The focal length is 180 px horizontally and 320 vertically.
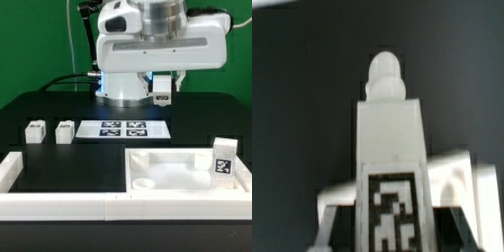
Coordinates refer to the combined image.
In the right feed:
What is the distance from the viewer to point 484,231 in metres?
0.193

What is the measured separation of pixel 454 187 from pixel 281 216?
19.5 centimetres

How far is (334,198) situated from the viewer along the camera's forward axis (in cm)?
19.7

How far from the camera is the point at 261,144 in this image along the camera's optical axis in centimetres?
20.9

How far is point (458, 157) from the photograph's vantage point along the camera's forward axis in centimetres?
20.1

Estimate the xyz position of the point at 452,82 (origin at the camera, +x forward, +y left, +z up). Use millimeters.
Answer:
(227, -93, 30)

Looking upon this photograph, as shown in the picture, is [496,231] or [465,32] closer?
[496,231]

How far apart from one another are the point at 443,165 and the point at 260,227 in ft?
0.695

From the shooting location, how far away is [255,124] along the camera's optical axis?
209mm

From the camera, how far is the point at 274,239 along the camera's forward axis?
20.5 centimetres

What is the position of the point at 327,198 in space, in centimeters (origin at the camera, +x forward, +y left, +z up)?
(19.7, 5.7, -4.6)

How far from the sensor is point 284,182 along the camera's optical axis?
0.208 meters

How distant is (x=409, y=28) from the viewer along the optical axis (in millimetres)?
227

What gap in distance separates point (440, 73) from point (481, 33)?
0.065 metres

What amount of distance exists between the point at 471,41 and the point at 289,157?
9.49 inches
